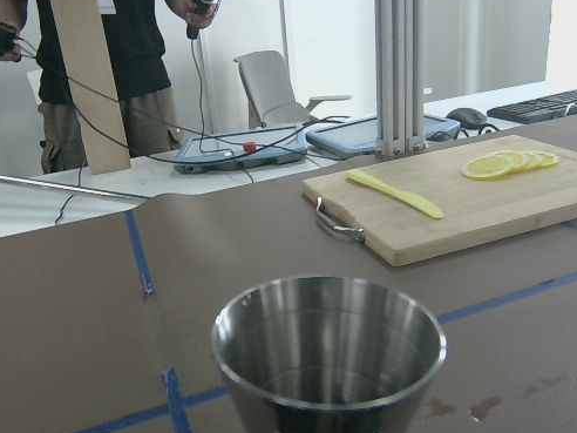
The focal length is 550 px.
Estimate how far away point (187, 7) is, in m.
1.41
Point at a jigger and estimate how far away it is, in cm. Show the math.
Position in the image: (311, 411)
Opposite edges: (226, 384), (427, 384)
Apparent span = 427 - 226 = 201 px
True span ≈ 6.0 cm
Depth = focal length * true span / apparent span = 550 * 6.0 / 201 = 16.4 cm
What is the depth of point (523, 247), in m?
0.50
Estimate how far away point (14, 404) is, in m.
0.37
